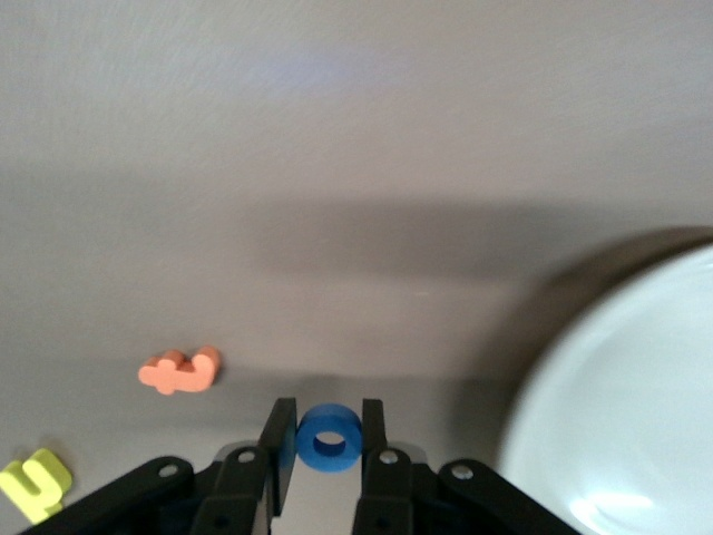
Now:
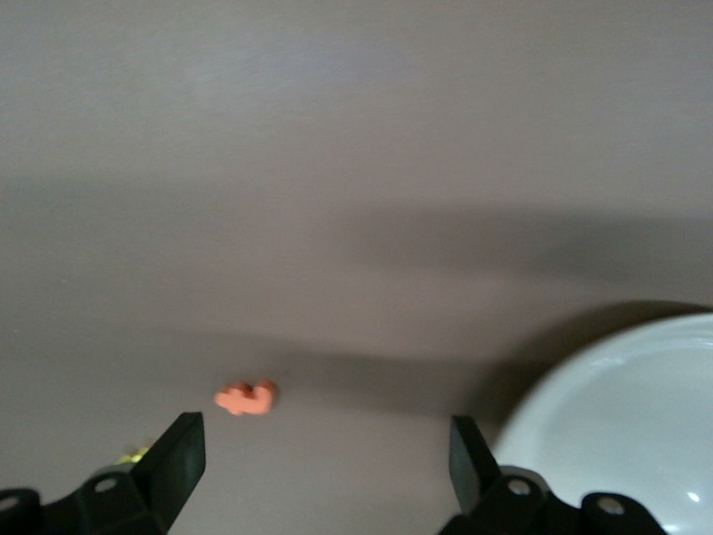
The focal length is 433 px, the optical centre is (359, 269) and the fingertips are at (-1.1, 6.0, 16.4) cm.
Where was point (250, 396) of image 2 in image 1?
[186, 368]
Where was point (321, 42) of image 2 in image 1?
out of view
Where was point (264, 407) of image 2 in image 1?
[204, 382]
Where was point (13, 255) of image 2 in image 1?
out of view
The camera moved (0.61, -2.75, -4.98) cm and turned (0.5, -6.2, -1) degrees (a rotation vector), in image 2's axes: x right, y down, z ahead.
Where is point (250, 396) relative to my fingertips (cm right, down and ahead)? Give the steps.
Match in image 1: (186, 368)
Lens distortion: small
Without the rotation = (186, 368) rotated by (-0.5, 6.2, 1) degrees = (236, 366)
Shift in y = 366 - 396 = -30 px
Pixels from centre = 366 - 269 = 97 px
Depth = (focal length * move down - pixels from centre * move ahead) / shift = (433 * (-2.75) - 97 * (-4.98)) / (-30) = (-1190.75 - (-483.06)) / (-30) = -707.69 / (-30) = 23.6 cm
Right of the camera = (x - centre x) * depth / focal length = (250 - 359) * 23.6 / 433 = -5.9 cm
Down from the camera = (y - centre y) * depth / focal length = (396 - 269) * 23.6 / 433 = 6.9 cm
Offset = (right, down, depth) - fingertips = (-5.9, 6.9, 23.6) - (-1.1, 6.0, 16.4) = (-4.8, 0.9, 7.2) cm
Between the fingers? no
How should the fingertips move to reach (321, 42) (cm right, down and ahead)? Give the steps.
Match in image 1: out of view, so can't triangulate
Depth by eye ~ 19.0 cm
Right of the camera = (x - centre x) * depth / focal length = (321 - 359) * 19.0 / 433 = -1.7 cm
Down from the camera = (y - centre y) * depth / focal length = (42 - 269) * 19.0 / 433 = -10.0 cm
Offset = (right, down, depth) - fingertips = (-1.7, -10.0, 19.0) - (-1.1, 6.0, 16.4) = (-0.6, -16.0, 2.6) cm
Between the fingers? no
